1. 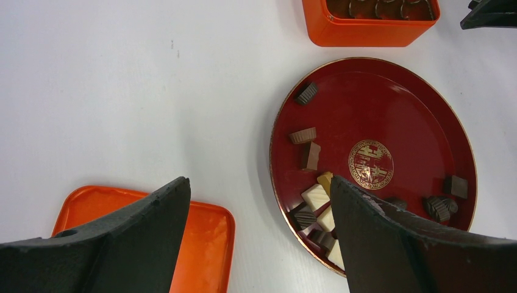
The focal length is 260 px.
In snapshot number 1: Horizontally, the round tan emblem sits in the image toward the right.
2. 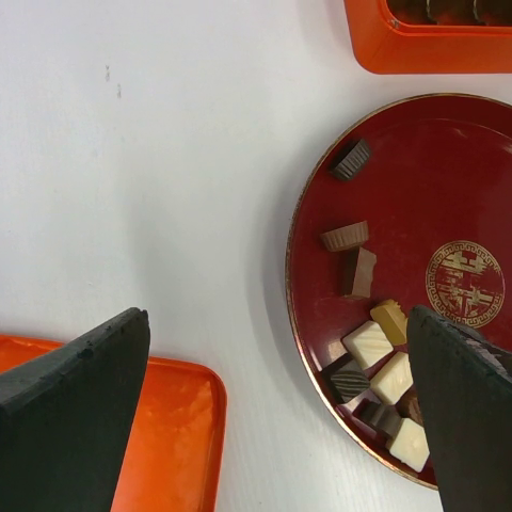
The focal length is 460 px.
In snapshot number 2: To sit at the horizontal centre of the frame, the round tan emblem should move left.
